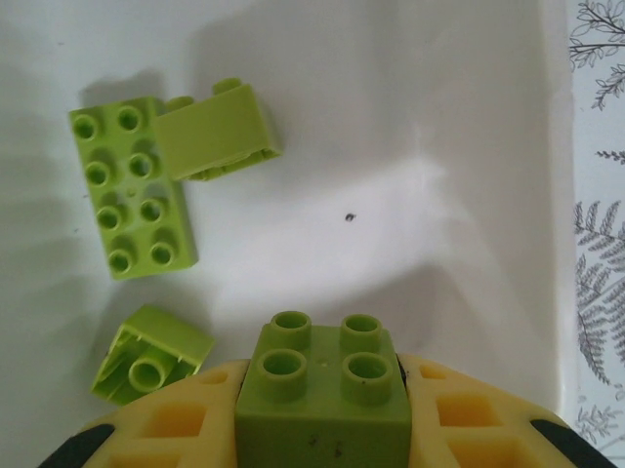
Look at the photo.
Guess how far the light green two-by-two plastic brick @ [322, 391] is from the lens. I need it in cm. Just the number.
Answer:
7.0
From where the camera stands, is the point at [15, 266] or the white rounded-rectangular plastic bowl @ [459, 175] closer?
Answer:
point at [15, 266]
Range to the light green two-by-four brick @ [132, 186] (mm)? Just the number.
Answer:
138
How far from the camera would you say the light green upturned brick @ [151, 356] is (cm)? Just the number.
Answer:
13.6
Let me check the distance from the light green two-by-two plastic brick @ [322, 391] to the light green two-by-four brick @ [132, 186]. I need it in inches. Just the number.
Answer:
4.2
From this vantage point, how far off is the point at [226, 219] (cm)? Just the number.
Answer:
14.9
